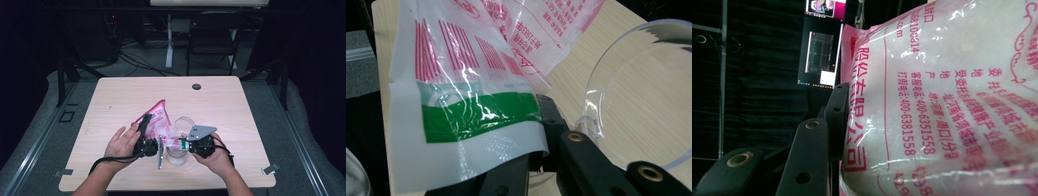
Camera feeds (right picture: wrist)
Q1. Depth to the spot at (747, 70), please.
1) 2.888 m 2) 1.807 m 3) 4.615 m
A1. 2) 1.807 m

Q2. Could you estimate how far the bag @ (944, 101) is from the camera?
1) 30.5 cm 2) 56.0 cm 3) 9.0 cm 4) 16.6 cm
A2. 3) 9.0 cm

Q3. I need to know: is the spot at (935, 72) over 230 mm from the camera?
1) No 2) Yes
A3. 1) No

